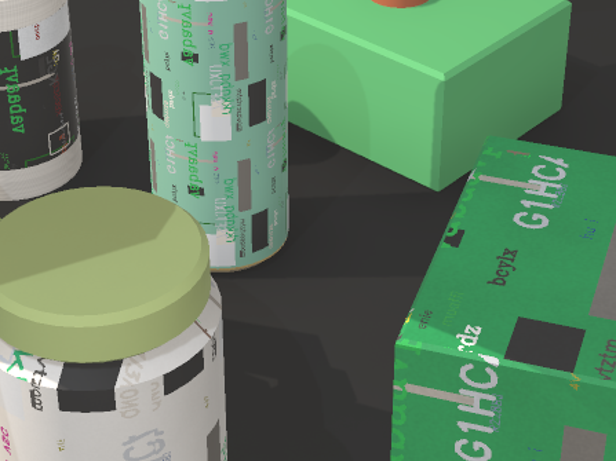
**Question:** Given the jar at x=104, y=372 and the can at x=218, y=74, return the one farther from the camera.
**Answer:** The can sits farther back.

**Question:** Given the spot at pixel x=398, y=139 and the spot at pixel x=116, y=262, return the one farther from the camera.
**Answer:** The spot at pixel x=398, y=139 sits farther back.

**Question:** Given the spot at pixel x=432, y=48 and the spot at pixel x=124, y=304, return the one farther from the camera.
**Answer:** The spot at pixel x=432, y=48 sits farther back.

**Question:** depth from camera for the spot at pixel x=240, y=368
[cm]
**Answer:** Roughly 58.9 centimeters.

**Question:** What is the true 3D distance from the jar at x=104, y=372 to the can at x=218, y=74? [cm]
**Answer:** Close to 19.7 centimeters.

